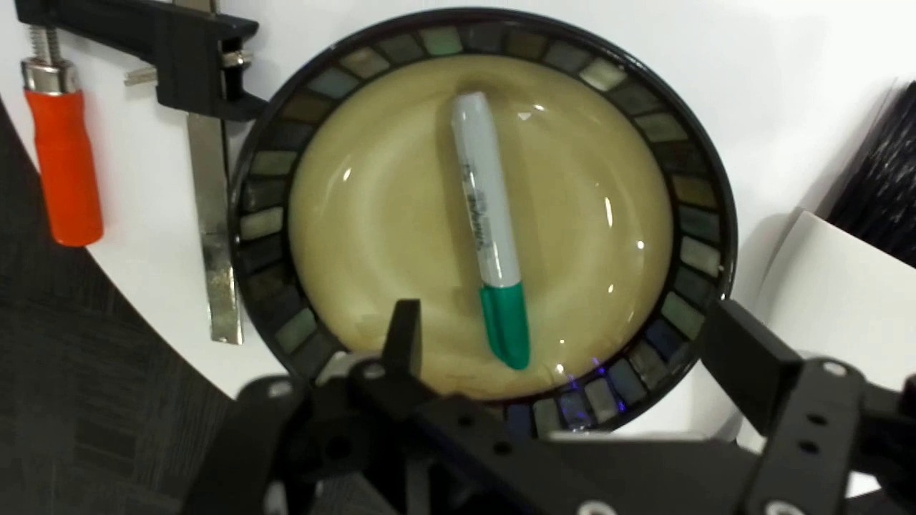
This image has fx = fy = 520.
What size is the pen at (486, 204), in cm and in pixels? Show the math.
True span ≈ 13.3 cm
Edges: (469, 94), (513, 368)
Span in pixels = √((513 − 469)² + (368 − 94)²) = 278 px
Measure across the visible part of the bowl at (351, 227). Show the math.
True span ≈ 19.1 cm
Edges: (241, 153), (733, 275)
Span in pixels = √((733 − 241)² + (275 − 153)²) = 507 px
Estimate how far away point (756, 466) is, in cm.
7.8
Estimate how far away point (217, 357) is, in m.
0.319
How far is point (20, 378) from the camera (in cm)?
144.3
